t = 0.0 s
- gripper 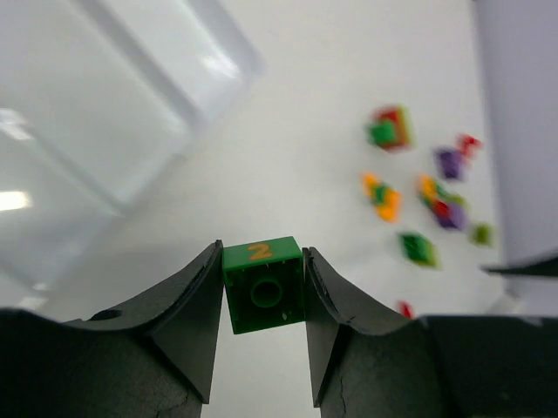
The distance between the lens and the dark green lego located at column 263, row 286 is 134 mm.
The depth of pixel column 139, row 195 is 294 mm.
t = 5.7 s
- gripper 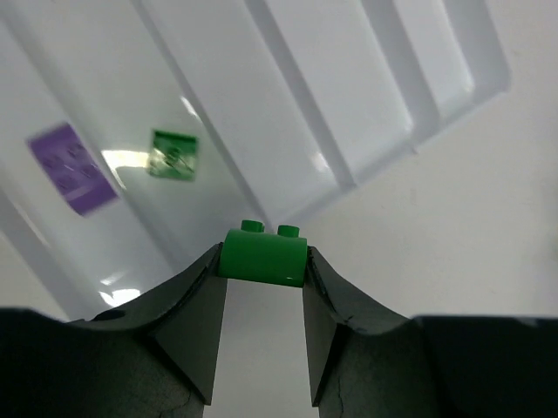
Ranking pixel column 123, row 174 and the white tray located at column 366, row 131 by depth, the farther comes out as the white tray located at column 366, row 131.
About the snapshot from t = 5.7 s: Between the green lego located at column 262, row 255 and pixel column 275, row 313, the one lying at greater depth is pixel column 275, row 313.
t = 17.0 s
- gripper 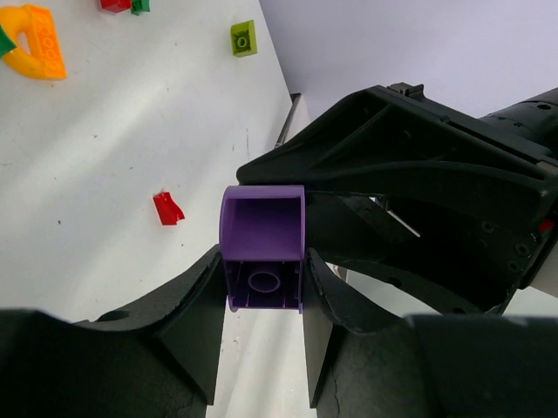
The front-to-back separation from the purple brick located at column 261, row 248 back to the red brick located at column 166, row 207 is 221 mm.
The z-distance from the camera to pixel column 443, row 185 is 125 mm.
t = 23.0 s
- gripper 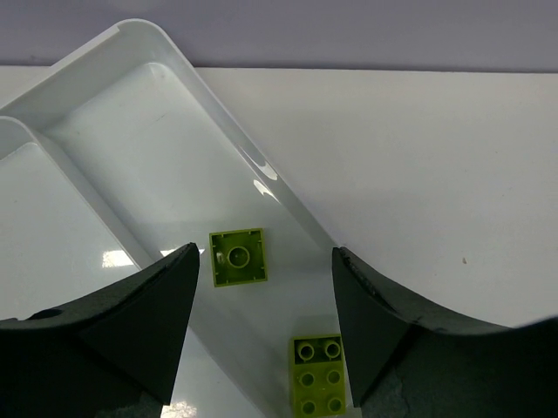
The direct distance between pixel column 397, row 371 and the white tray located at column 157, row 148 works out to 198 mm.
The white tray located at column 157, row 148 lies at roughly 222 mm from the camera.
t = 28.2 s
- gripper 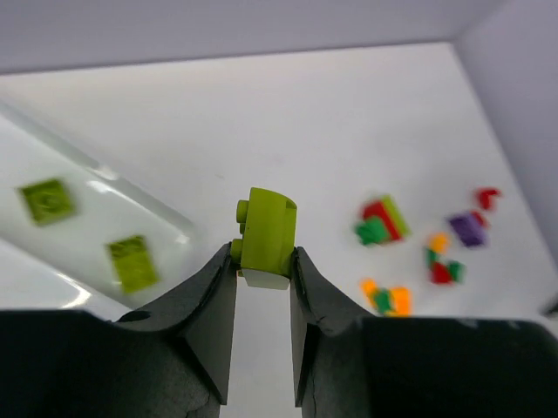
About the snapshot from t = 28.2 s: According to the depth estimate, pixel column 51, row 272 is 284 mm from the camera.
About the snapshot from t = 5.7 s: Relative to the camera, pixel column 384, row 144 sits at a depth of 331 mm.
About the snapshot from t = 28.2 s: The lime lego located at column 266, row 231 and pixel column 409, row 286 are 398 mm apart.
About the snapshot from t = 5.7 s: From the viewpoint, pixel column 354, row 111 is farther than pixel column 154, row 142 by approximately 57 mm.
